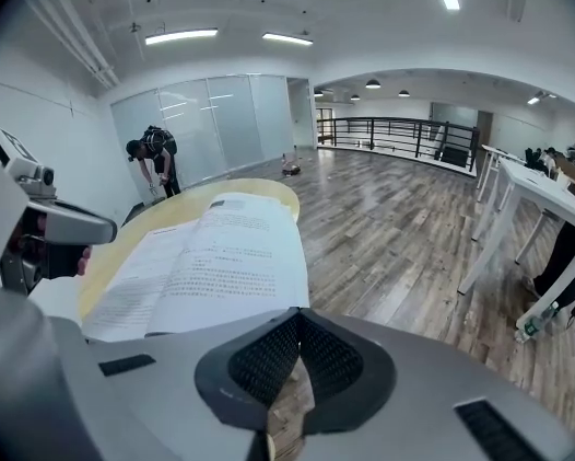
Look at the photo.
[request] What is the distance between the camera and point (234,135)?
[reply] 3764 millimetres
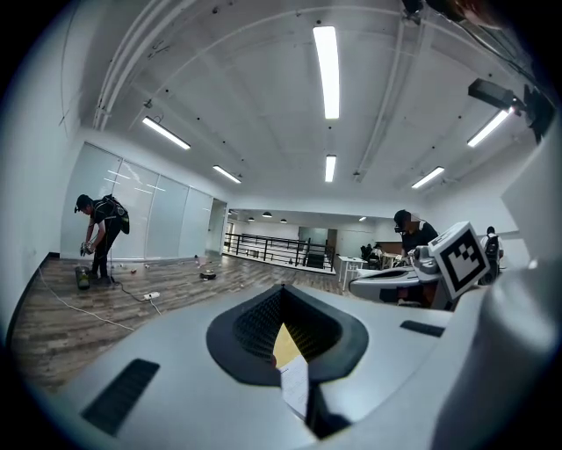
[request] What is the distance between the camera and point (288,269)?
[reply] 4439 millimetres
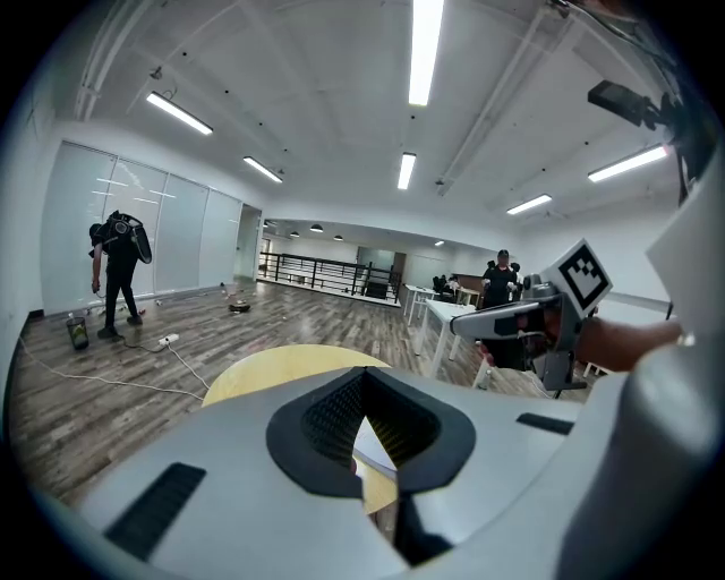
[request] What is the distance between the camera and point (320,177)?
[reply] 4539 millimetres
